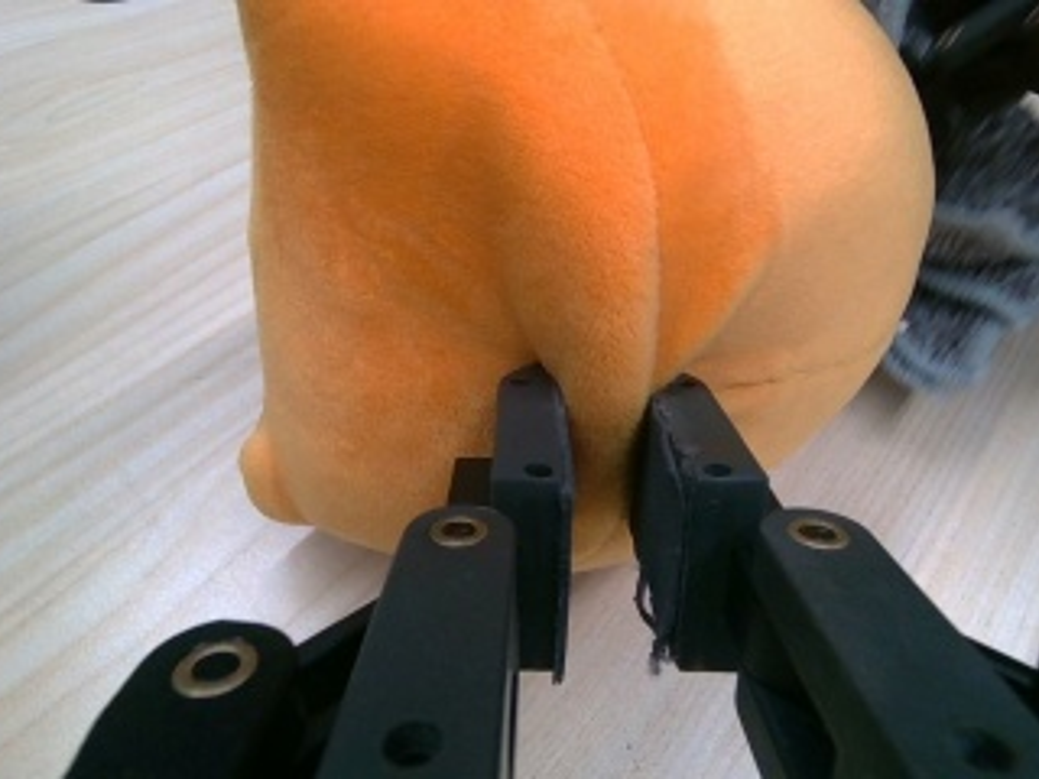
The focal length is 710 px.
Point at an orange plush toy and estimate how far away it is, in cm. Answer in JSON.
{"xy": [579, 245], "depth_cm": 8.4}
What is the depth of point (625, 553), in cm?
11.9
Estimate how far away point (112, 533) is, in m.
0.153
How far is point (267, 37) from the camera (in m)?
0.081
